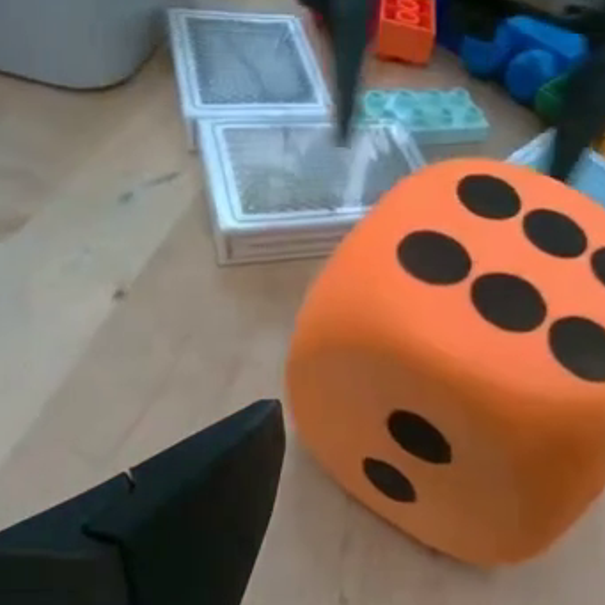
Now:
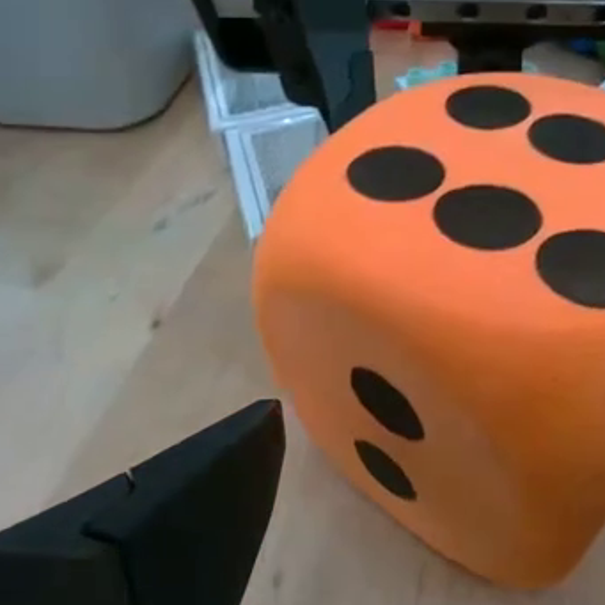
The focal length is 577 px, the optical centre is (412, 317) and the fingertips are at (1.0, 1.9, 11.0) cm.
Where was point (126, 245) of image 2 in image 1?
[90, 213]
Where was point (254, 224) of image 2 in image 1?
[225, 218]
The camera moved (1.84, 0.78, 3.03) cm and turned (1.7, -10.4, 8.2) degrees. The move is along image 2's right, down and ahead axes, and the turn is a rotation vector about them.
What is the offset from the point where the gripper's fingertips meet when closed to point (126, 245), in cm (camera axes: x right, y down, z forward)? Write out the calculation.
Same point in image 1: (90, 213)
Lens distortion: small
With the camera's turn undone = (90, 213) rotated by (-1.7, 10.4, -8.2) degrees = (208, 274)
Shift in x = 208 - 126 = 82 px
Pixels from centre = 208 - 412 = -204 px
Depth = (focal length * move right - pixels from centre * move ahead) / shift = (577 * 1.84 - (-204) * 3.03) / 82 = (1061.68 - (-618.12)) / 82 = 1679.8 / 82 = 20.5 cm
Right of the camera = (x - centre x) * depth / focal length = (126 - 412) * 20.5 / 577 = -10.2 cm
Down from the camera = (y - centre y) * depth / focal length = (245 - 317) * 20.5 / 577 = -2.6 cm
From the fingertips = (right, down, depth) - fingertips = (-10.2, -2.6, 20.5) - (1.0, 1.9, 11.0) = (-11.2, -4.5, 9.5) cm
Between the fingers? no
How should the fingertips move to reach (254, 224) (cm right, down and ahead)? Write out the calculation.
Same point in image 1: (225, 218)
Lens distortion: small
With the camera's turn undone = (225, 218) rotated by (-1.7, 10.4, -8.2) degrees = (325, 258)
Shift in x = 325 - 254 = 71 px
Pixels from centre = 325 - 412 = -87 px
Depth = (focal length * move right - pixels from centre * move ahead) / shift = (577 * 1.84 - (-87) * 3.03) / 71 = (1061.68 - (-263.61)) / 71 = 1325.29 / 71 = 18.7 cm
Right of the camera = (x - centre x) * depth / focal length = (254 - 412) * 18.7 / 577 = -5.1 cm
Down from the camera = (y - centre y) * depth / focal length = (224 - 317) * 18.7 / 577 = -3.0 cm
From the fingertips = (right, down, depth) - fingertips = (-5.1, -3.0, 18.7) - (1.0, 1.9, 11.0) = (-6.1, -4.9, 7.7) cm
Between the fingers? no
